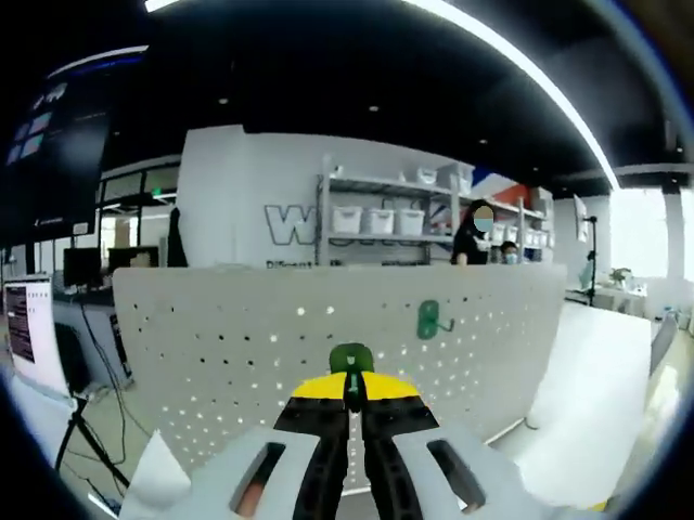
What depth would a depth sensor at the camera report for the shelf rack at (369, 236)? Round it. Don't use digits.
Seven feet
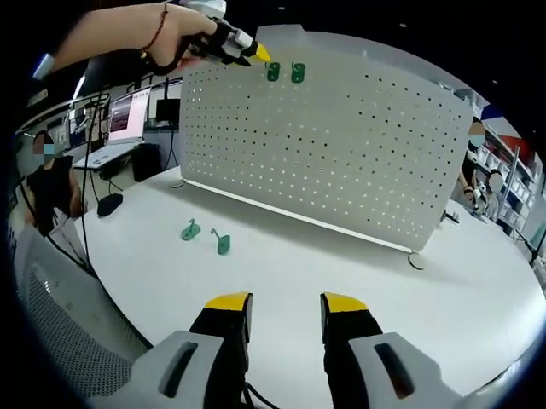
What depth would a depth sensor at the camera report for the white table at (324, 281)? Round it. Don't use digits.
One foot
